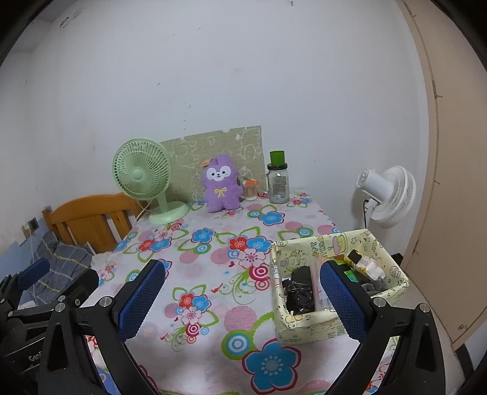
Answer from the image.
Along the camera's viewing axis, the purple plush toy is sixty-seven centimetres out.
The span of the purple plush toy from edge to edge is thirteen centimetres.
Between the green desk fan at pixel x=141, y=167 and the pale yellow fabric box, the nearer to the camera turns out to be the pale yellow fabric box.
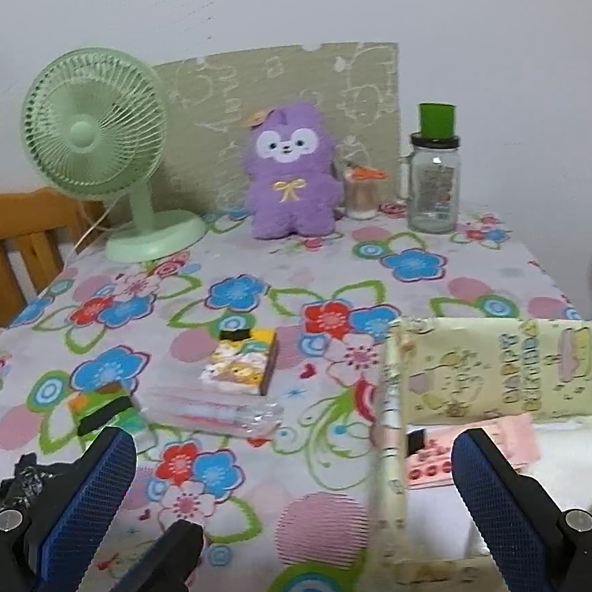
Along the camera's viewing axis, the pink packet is twenty-four centimetres out.
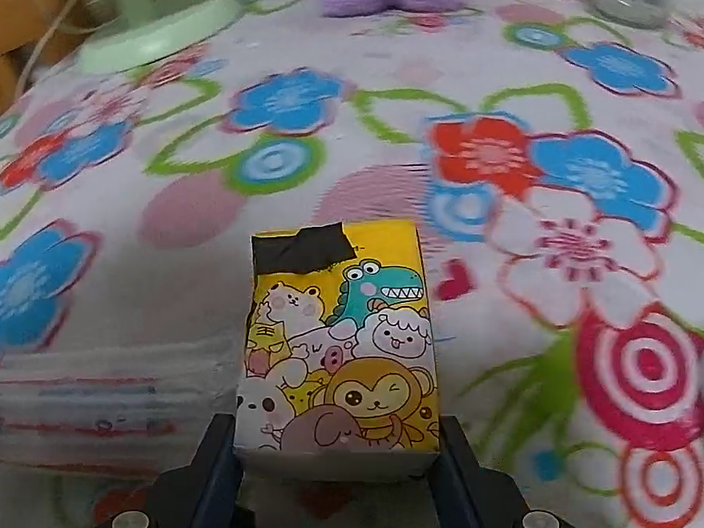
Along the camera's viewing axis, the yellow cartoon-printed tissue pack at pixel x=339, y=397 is eleven centimetres out.
